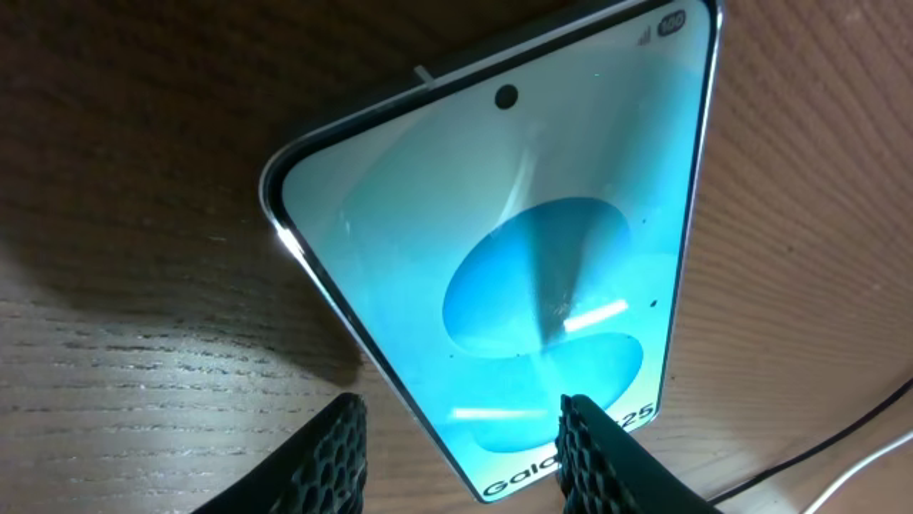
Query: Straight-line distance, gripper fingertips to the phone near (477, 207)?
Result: Something like 0.048 m.
